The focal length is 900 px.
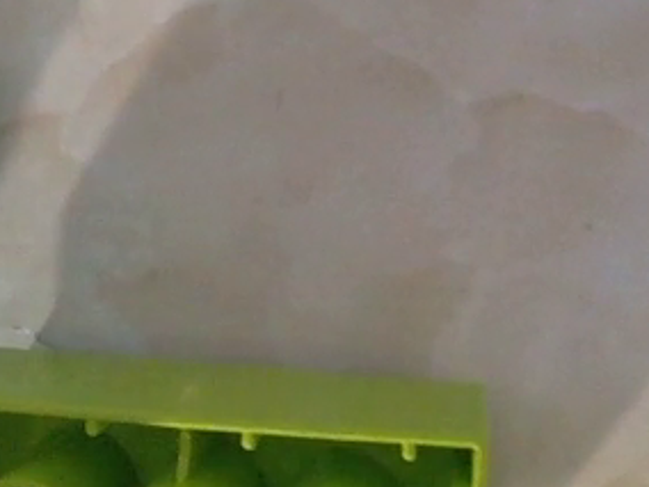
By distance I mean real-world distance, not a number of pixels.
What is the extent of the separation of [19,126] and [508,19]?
6.2 centimetres

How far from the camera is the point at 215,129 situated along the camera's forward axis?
0.11 m

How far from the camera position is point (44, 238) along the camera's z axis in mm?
116

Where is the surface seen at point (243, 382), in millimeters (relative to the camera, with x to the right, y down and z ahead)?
(-9, 16, 107)

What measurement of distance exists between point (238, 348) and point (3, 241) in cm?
3.3

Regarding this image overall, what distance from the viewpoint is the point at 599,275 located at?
0.11 meters

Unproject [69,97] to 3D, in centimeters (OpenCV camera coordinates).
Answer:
(-3.1, -1.8, 11.3)

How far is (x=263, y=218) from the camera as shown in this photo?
0.11 metres

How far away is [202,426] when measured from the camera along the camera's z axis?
91 millimetres

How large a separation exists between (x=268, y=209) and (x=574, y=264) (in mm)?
38

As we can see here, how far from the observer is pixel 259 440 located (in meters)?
0.11

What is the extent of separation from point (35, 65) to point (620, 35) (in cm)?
7.2

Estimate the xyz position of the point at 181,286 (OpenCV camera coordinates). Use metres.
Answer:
(-0.018, 0.005, 0.114)

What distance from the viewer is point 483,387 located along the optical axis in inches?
4.29

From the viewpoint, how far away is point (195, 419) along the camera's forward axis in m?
0.09

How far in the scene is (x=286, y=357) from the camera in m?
0.11

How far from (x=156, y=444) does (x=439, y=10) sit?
61mm

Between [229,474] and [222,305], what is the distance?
2.2 cm
